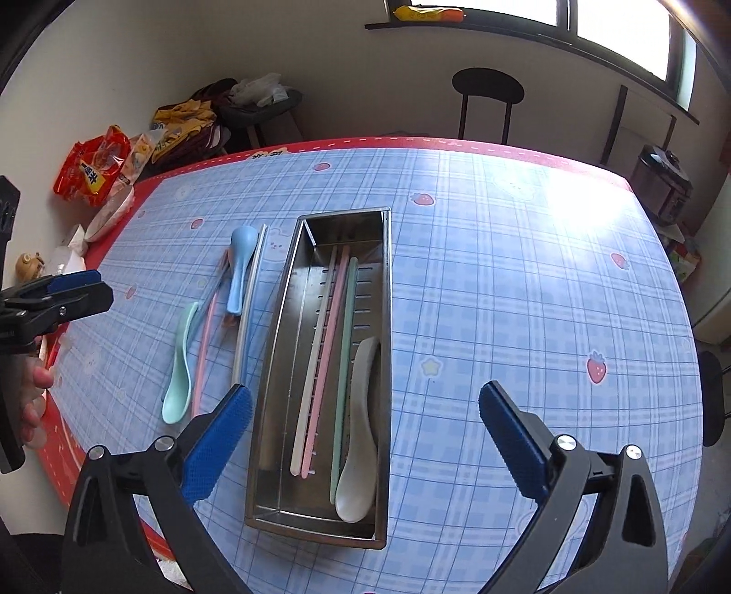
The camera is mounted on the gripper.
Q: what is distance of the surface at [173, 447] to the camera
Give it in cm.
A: 6.0 cm
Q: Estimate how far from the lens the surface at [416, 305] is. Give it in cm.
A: 25.4 cm
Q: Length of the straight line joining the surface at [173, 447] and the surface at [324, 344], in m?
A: 0.185 m
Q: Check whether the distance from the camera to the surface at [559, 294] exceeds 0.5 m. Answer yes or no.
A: no
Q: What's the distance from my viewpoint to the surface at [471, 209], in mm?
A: 310 mm
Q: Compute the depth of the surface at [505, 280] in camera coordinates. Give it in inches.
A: 9.9 in
